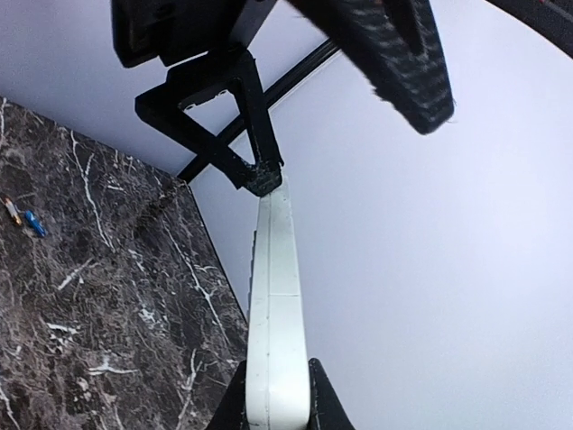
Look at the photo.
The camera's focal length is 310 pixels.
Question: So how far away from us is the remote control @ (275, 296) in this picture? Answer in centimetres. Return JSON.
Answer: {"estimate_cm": 8.5}

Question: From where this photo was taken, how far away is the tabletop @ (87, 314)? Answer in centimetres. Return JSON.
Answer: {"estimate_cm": 32.4}

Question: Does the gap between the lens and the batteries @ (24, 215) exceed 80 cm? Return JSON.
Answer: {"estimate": false}

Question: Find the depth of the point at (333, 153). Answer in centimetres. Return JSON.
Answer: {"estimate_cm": 65.5}

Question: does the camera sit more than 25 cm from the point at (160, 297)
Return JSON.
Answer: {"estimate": true}

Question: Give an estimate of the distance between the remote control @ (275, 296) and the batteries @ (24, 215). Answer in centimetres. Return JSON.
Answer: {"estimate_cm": 42.0}

